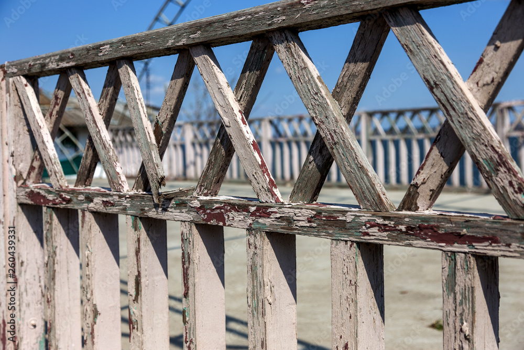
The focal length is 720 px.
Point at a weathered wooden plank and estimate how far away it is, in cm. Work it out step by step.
Pixel: (346, 103)
Opposite edges: (301, 200), (381, 16)
Size in pixels = sqrt((381 - 301)^2 + (200 - 16)^2) = 201 px
True size ≈ 44.8 cm
Depth = focal length * true size / size in pixels = 720 * 44.8 / 201 = 160.5 cm
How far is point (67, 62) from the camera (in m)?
2.14
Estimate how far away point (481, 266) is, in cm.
149.4
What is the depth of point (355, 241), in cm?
160.9
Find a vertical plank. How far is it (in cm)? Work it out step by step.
Pixel: (142, 127)
Opposite edges: (123, 60), (157, 201)
Size in pixels = sqrt((157 - 123)^2 + (201 - 60)^2) = 145 px
True size ≈ 39.4 cm
Depth = focal length * true size / size in pixels = 720 * 39.4 / 145 = 195.6 cm
